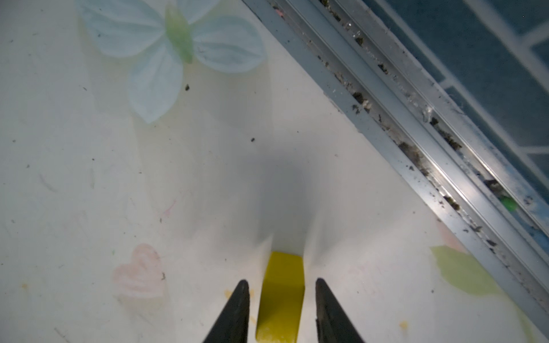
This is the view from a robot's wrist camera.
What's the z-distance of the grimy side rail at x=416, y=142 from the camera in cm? 12.1 cm
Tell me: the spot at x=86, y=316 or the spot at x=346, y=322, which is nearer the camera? the spot at x=346, y=322
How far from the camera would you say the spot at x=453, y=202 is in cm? 11.9 cm
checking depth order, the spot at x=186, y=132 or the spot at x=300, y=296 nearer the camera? the spot at x=300, y=296
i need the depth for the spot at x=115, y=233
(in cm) 12.5 cm
